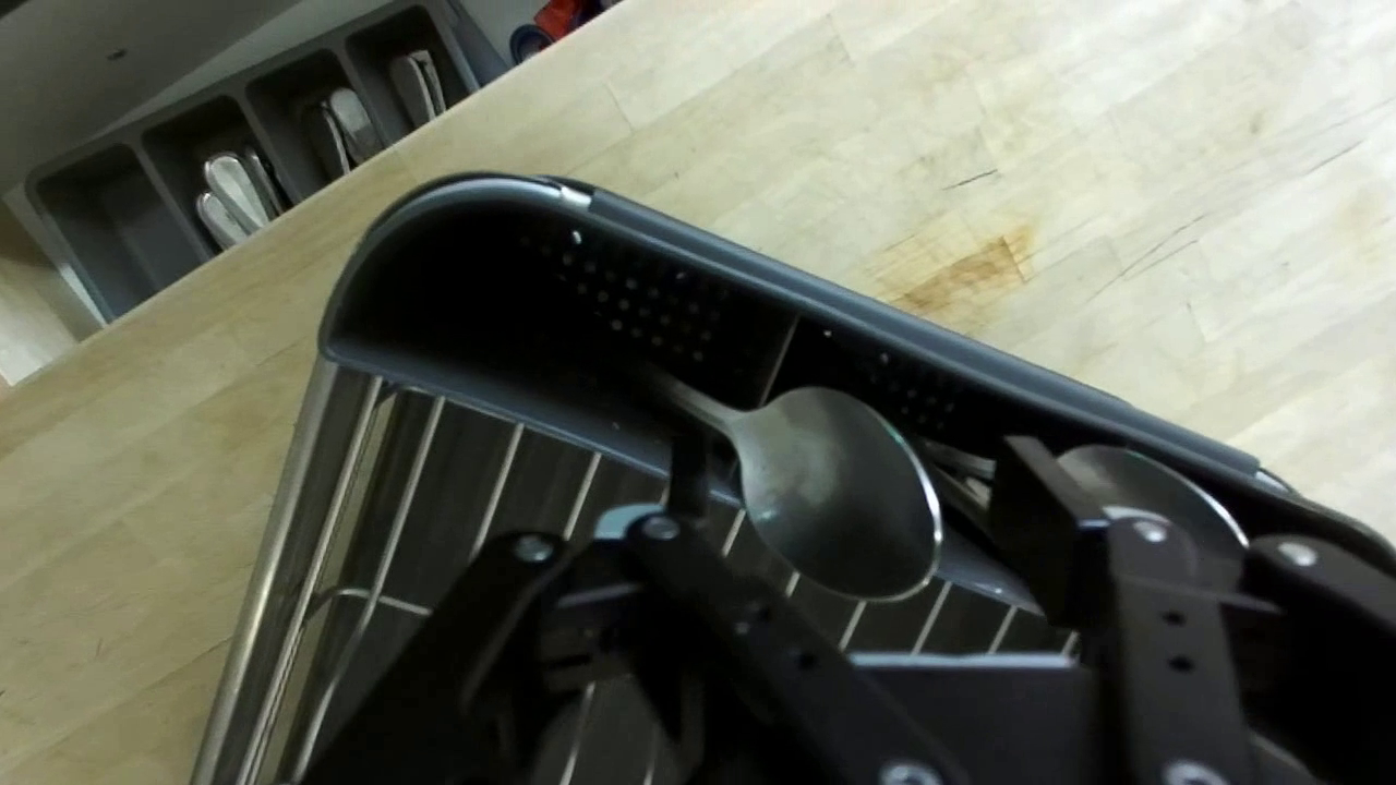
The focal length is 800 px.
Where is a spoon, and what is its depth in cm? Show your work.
Pixel: (835, 495)
Edges: (748, 518), (894, 429)
Apparent size = √((894 - 748)² + (518 - 429)²) = 171 px
Actual size ≈ 4.0 cm
Depth = focal length · actual size / apparent size = 800 · 4.0 / 171 = 18.7 cm
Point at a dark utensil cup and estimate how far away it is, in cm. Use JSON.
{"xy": [915, 338], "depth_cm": 20.2}
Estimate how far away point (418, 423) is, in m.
0.299
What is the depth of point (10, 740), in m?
0.367
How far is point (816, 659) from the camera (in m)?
0.087
